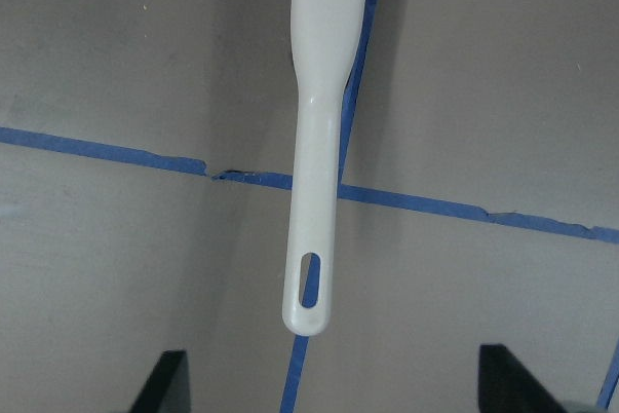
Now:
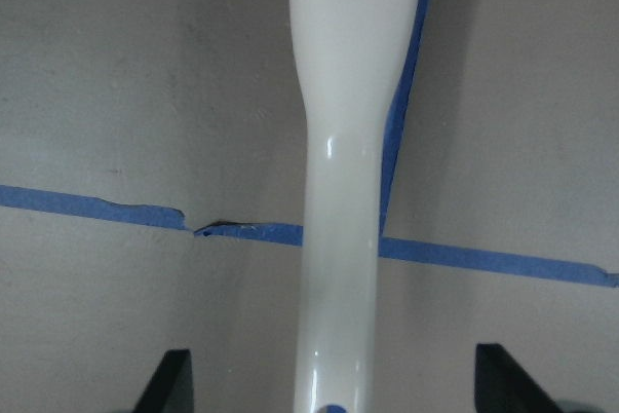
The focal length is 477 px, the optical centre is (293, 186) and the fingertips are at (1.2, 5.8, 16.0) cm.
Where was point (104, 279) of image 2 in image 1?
[146, 212]
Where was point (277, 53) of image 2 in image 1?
[276, 57]
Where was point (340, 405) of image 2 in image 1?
[317, 254]
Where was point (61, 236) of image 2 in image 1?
[117, 179]
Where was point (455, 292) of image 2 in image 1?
[389, 225]
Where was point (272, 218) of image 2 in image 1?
[266, 168]
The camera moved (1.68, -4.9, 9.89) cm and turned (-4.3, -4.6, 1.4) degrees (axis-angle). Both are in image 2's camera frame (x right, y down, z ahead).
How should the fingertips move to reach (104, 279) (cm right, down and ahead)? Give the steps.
Same point in image 1: (146, 212)
Lens distortion: small
With the camera's turn undone = (146, 212) rotated by (4.3, 4.6, -1.4) degrees = (187, 179)
Shift in y = 179 - 279 = -100 px
Pixels from centre = 179 - 186 = -7 px
Depth = (focal length * move down - pixels from centre * move ahead) / shift = (477 * (-4.9) - (-7) * 9.89) / (-100) = (-2337.3 - (-69.23)) / (-100) = -2268.07 / (-100) = 22.7 cm
Right of the camera = (x - centre x) * depth / focal length = (104 - 293) * 22.7 / 477 = -9.0 cm
Down from the camera = (y - centre y) * depth / focal length = (279 - 186) * 22.7 / 477 = 4.4 cm
Offset = (right, down, depth) - fingertips = (-9.0, 4.4, 22.7) - (1.2, 5.8, 16.0) = (-10.2, -1.4, 6.7) cm
Between the fingers? no
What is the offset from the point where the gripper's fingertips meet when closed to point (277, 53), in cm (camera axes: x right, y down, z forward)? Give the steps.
Same point in image 1: (276, 57)
Lens distortion: small
With the camera's turn undone = (276, 57) rotated by (4.3, 4.6, -1.4) degrees = (311, 18)
Shift in y = 18 - 53 = -35 px
Pixels from centre = 18 - 186 = -168 px
Depth = (focal length * move down - pixels from centre * move ahead) / shift = (477 * (-4.9) - (-168) * 9.89) / (-35) = (-2337.3 - (-1661.52)) / (-35) = -675.78 / (-35) = 19.3 cm
Right of the camera = (x - centre x) * depth / focal length = (277 - 293) * 19.3 / 477 = -0.6 cm
Down from the camera = (y - centre y) * depth / focal length = (53 - 186) * 19.3 / 477 = -5.4 cm
Offset = (right, down, depth) - fingertips = (-0.6, -5.4, 19.3) - (1.2, 5.8, 16.0) = (-1.8, -11.2, 3.3) cm
Between the fingers? no
